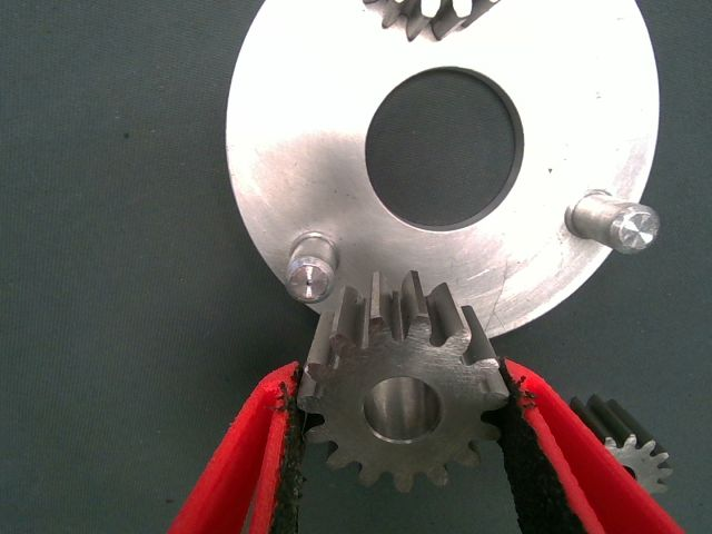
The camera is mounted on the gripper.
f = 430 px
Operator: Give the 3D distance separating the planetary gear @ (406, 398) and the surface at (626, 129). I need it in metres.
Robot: approximately 0.115 metres
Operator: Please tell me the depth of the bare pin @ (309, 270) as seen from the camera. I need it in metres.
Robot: approximately 0.117 metres
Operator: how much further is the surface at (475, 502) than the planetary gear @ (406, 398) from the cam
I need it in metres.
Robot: approximately 0.101 metres
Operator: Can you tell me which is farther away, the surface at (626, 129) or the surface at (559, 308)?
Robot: the surface at (559, 308)
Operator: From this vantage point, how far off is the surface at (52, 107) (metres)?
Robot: approximately 0.134 metres
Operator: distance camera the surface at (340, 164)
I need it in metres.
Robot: approximately 0.136 metres
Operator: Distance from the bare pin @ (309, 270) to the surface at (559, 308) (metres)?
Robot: approximately 0.100 metres
